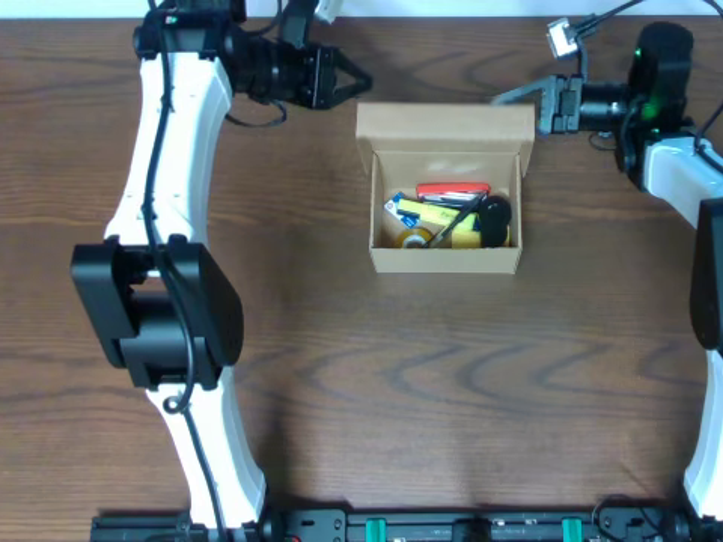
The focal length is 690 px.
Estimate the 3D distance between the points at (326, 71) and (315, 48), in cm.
2.4
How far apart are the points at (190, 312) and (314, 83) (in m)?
0.30
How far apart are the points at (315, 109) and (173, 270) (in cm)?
28.9
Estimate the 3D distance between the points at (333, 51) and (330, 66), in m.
0.01
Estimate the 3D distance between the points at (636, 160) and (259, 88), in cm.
40.6
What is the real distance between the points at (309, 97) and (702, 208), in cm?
40.6
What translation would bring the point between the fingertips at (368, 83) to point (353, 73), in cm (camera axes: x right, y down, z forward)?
-1.3, -0.4, -3.0
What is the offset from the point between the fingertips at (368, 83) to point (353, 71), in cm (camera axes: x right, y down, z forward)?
-1.3, -0.5, -3.1
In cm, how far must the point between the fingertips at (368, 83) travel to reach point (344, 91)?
3.9
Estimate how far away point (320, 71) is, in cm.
70.1
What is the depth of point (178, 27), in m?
0.58
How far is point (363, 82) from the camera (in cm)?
79.0
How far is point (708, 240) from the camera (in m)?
0.56
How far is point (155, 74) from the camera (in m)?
0.56
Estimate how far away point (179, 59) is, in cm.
56.9
